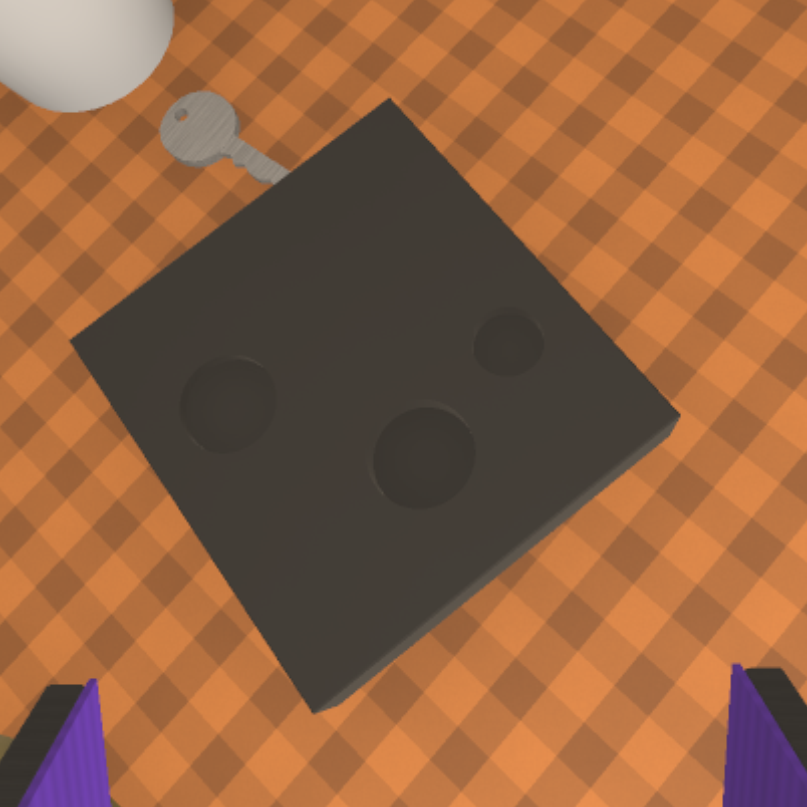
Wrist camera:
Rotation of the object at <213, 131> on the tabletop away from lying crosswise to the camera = 47 degrees
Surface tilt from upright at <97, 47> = 8 degrees
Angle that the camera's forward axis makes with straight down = 16 degrees
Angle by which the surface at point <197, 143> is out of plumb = 90 degrees
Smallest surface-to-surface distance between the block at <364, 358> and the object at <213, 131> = 7 millimeters
